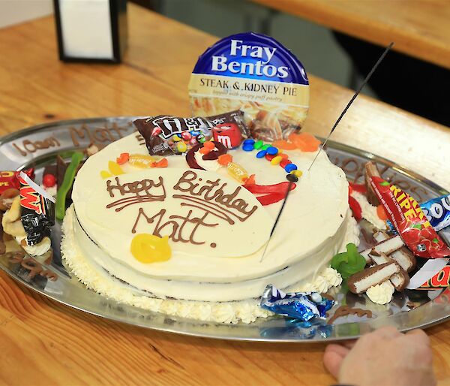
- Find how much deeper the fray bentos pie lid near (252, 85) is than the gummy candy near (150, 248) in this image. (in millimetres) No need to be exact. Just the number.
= 204
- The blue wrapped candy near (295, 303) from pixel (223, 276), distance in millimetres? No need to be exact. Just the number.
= 81
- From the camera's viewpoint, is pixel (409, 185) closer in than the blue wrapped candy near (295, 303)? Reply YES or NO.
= NO
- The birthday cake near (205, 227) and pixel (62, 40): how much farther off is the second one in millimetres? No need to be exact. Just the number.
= 497
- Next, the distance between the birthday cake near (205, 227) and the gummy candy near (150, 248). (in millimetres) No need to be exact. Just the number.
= 69
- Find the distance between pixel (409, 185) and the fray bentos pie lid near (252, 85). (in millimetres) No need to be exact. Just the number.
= 241
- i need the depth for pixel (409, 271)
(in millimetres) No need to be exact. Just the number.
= 1124
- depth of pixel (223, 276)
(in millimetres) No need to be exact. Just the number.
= 1018
